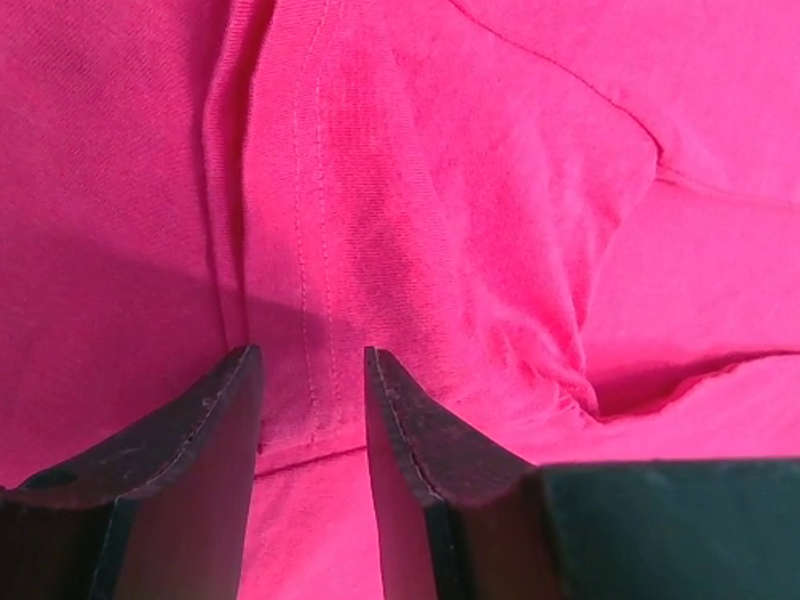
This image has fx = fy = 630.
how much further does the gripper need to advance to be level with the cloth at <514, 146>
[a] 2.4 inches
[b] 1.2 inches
a

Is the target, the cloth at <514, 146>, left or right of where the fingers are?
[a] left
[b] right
b

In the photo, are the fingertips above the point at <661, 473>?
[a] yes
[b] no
a

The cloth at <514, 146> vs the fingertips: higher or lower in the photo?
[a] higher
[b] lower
a

